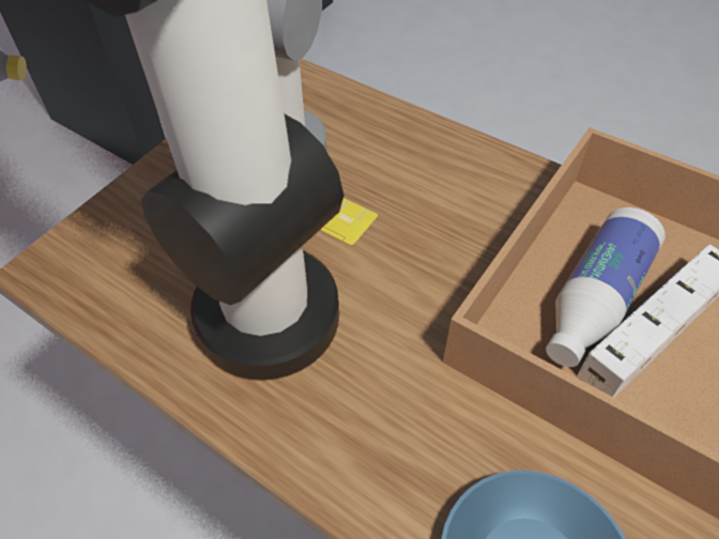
Input: From where this photo was taken, how far away is the box at column 658, row 321?
Output: 594 millimetres
Input: Depth of pixel column 503, row 277 from the viewer?
Output: 648 millimetres
Input: Need depth of pixel column 491, row 26 from the camera.
Output: 2411 millimetres
Input: Camera-wise, pixel column 291, row 124 or pixel column 387, row 90, which is closer?
Output: Pixel column 291, row 124
Input: How far is pixel column 491, row 26 to the box at column 658, row 321?
Output: 2058 millimetres
Input: How far is pixel column 18, row 458 from me, looking through this camera?
Output: 1402 millimetres
Input: Estimate, in the real 3D scene, the distance from pixel column 503, row 277 to pixel column 387, row 90.
Output: 1655 millimetres
Input: Need to know how much deeper pixel column 70, row 409 is than pixel column 542, row 449.
Output: 905 millimetres
